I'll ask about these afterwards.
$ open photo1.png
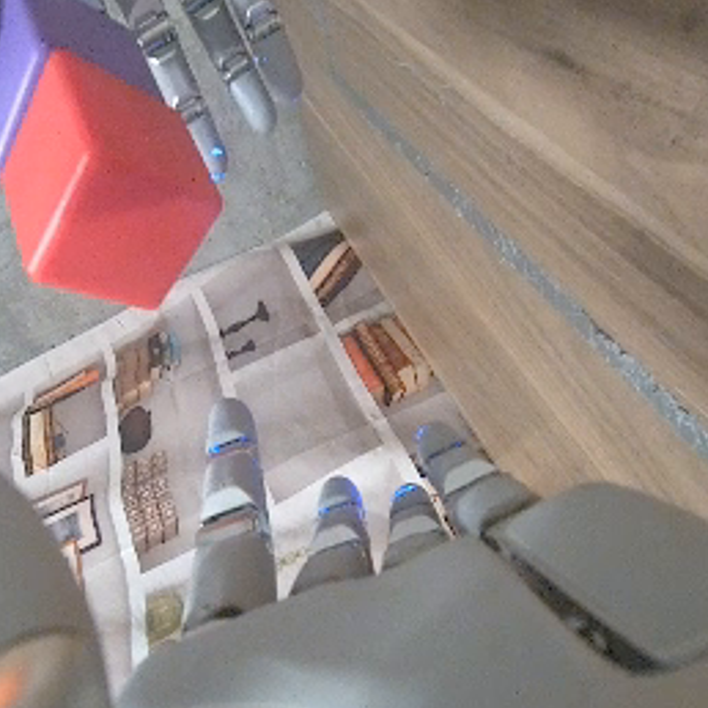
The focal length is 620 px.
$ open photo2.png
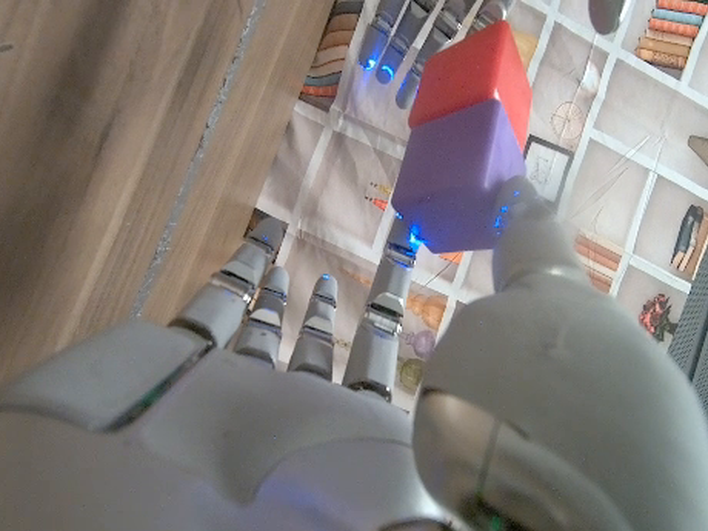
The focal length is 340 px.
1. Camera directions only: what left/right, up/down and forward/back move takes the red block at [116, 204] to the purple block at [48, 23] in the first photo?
Left 0.023 m; up 0.051 m; forward 0.017 m.
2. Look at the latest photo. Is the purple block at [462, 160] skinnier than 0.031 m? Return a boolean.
False
